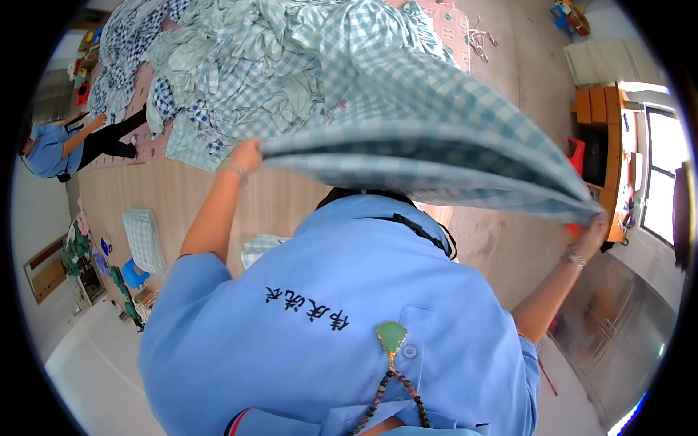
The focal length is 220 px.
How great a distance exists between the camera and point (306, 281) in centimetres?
16.9

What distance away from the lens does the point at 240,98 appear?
3.395ft

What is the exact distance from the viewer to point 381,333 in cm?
15.8

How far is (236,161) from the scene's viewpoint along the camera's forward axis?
1.308ft

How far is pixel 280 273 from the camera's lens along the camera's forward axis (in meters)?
0.175

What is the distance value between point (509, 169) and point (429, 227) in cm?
23.6

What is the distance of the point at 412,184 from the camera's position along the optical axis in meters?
0.543

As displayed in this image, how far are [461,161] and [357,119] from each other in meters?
0.528

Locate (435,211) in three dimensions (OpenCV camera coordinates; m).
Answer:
(0.518, -0.043, 1.317)

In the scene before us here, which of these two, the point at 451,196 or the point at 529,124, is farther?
the point at 451,196

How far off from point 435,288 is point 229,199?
0.362 meters

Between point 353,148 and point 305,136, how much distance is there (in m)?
0.197

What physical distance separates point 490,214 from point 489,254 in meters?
0.362

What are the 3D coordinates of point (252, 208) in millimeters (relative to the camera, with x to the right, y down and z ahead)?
(-659, -65, 1373)

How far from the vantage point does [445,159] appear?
0.509 m

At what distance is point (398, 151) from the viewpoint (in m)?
0.568

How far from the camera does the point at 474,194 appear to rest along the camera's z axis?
0.576 meters

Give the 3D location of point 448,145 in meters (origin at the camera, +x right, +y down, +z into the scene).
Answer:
(0.224, -0.170, 0.465)

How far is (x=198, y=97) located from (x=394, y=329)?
5.046 ft
